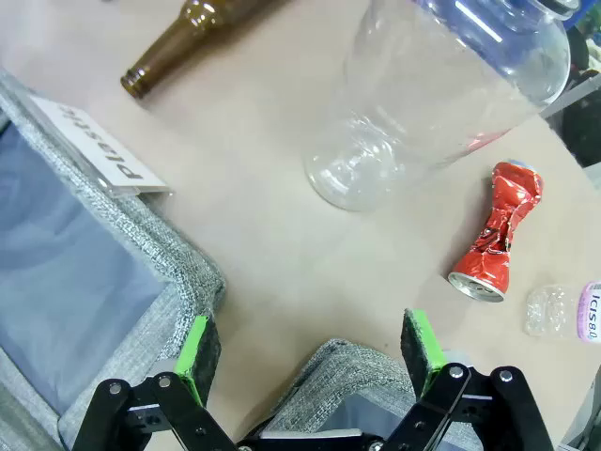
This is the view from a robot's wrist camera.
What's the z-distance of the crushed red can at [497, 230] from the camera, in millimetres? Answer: 240 millimetres.
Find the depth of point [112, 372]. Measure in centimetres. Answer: 20.4 centimetres.
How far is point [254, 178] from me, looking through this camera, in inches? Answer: 10.2 inches.
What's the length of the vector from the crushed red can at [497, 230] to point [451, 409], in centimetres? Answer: 20.5 centimetres.
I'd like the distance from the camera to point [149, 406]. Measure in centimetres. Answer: 8.6 centimetres.
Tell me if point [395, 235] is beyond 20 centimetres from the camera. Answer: Yes.
